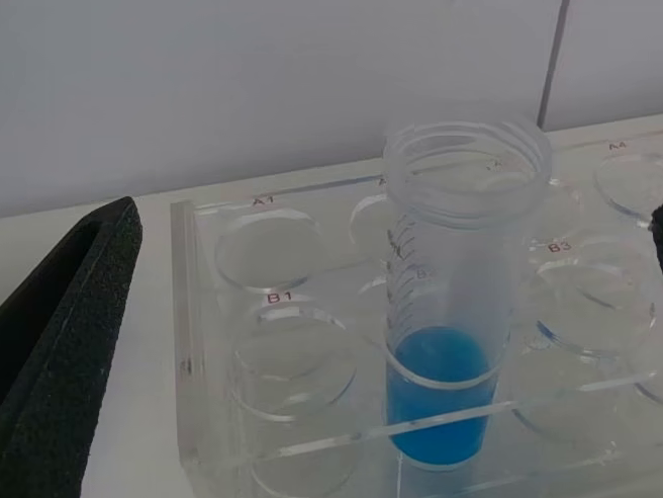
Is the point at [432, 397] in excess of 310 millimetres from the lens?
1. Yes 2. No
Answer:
2.
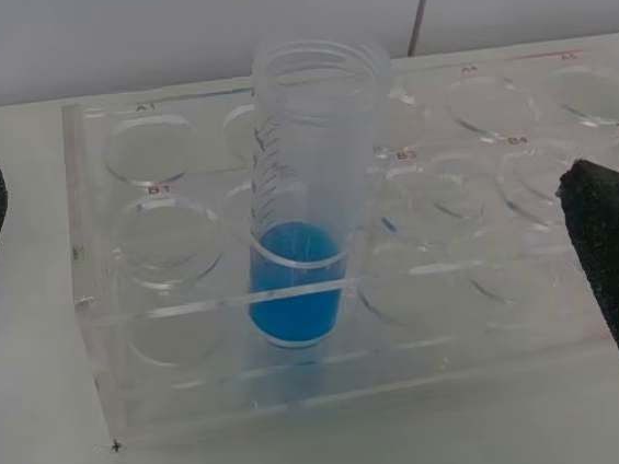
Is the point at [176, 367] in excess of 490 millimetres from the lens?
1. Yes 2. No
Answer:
2.
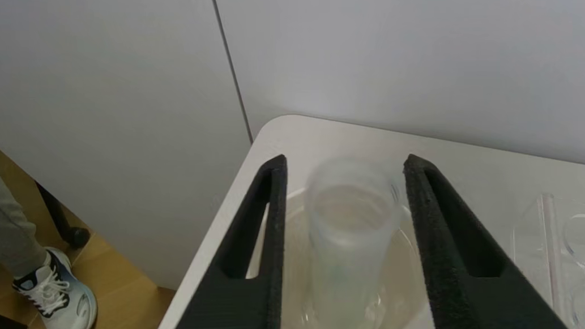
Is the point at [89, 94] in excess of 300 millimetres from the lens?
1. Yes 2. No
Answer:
1.
